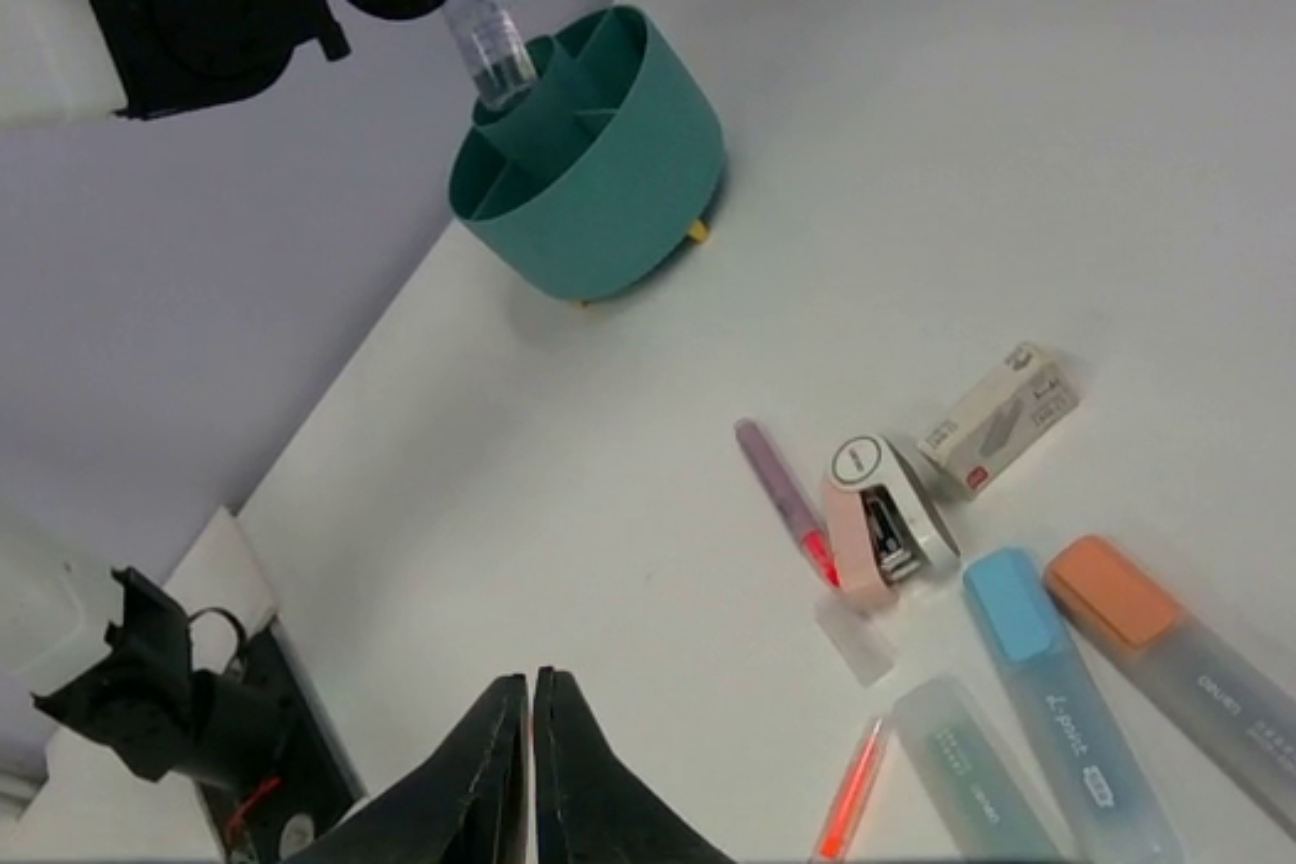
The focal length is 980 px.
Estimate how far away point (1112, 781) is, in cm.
29.0
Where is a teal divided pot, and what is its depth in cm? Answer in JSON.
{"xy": [588, 181], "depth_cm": 49.5}
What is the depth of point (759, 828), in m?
0.369
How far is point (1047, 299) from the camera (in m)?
0.386
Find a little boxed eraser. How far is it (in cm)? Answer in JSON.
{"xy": [1025, 396], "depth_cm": 34.5}
